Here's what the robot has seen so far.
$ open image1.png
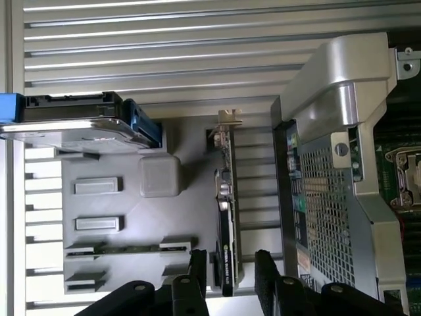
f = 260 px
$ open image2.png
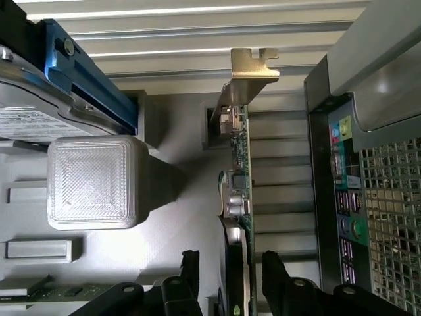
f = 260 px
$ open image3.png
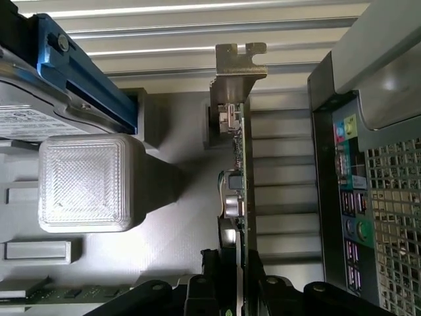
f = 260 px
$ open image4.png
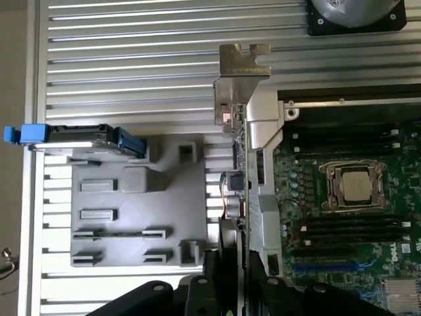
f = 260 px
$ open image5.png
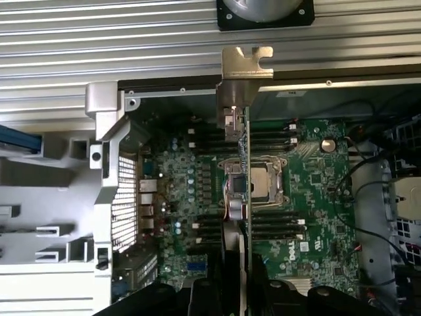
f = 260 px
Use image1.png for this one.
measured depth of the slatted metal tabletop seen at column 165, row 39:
34.2 cm
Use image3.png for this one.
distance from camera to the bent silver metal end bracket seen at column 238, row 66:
11.1 cm
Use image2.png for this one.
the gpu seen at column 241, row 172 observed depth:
14.5 cm
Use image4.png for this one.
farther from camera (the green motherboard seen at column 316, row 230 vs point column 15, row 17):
point column 15, row 17
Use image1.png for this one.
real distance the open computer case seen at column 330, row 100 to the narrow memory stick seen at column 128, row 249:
26.4 cm
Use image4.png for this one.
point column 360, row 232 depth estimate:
38.1 cm
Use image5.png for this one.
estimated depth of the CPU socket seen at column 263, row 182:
37.5 cm
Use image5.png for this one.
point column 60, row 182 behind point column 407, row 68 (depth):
15.1 cm
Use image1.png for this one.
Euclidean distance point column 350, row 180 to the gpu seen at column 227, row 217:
11.2 cm
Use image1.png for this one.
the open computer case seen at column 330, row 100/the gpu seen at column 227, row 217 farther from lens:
the gpu
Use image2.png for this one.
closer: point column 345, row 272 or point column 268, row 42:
point column 345, row 272
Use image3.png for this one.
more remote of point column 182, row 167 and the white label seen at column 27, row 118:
point column 182, row 167
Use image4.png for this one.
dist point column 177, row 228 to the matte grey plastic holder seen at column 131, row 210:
7.8 cm
